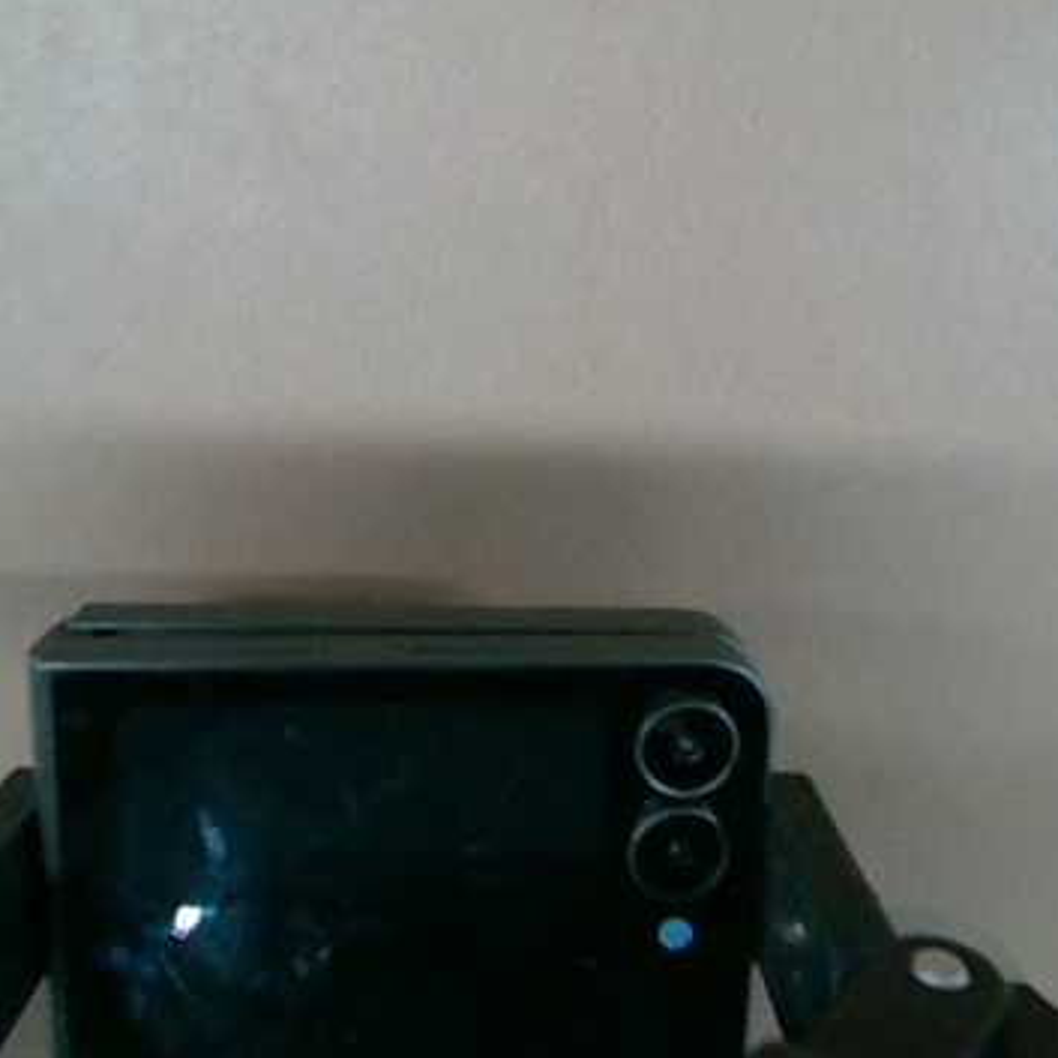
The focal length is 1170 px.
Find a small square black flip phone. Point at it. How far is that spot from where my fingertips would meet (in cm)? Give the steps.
Where the fingertips would meet: pixel (413, 800), depth: about 16.4 cm
Small square black flip phone: pixel (352, 840), depth: about 13.4 cm
Forward = object depth - fingertip depth = 13.4 - 16.4 = -3.0 cm
Right of the fingertips: about -0.5 cm
Down from the fingertips: about -0.7 cm
Distance = sqrt(forward^2 + right^2 + down^2) = sqrt((-3.0)^2 + (-0.5)^2 + (-0.7)^2) = 3.1 cm
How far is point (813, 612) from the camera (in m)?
0.182
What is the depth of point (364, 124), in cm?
16.8
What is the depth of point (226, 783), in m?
0.133
